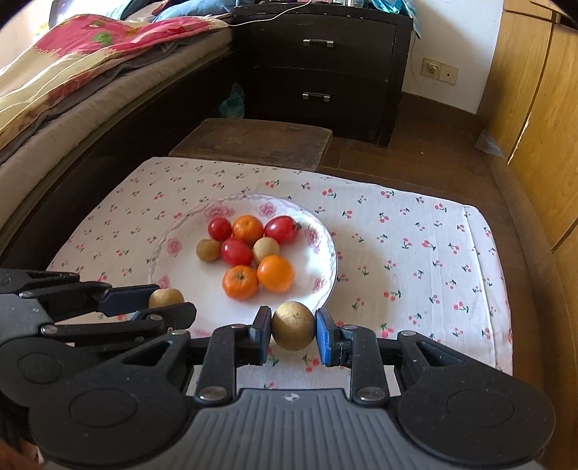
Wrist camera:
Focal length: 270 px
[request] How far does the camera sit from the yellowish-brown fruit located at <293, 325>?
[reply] approx. 13.1 cm
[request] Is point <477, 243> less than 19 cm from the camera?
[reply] nope
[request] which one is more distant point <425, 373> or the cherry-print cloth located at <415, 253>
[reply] the cherry-print cloth located at <415, 253>
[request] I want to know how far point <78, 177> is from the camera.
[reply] approx. 33.1 cm
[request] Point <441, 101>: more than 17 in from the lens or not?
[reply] yep
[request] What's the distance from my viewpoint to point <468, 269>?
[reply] approx. 27.0 cm
